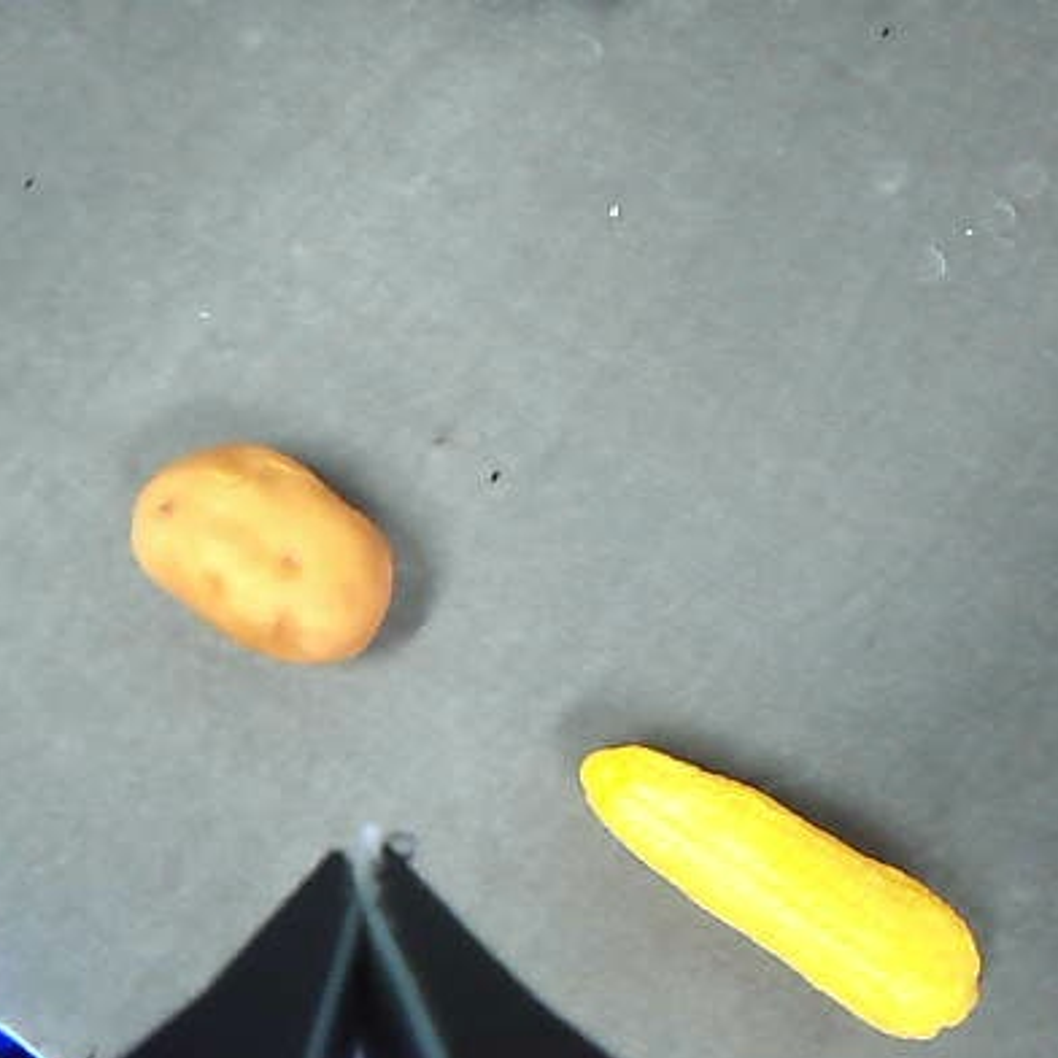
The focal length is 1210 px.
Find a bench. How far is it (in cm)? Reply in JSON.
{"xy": [697, 325], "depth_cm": 45.3}
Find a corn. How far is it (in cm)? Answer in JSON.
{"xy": [781, 894], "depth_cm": 37.1}
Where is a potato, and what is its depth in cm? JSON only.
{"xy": [265, 557], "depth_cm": 38.3}
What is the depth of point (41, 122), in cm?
47.7
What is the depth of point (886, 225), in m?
0.460
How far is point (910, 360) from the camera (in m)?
0.448
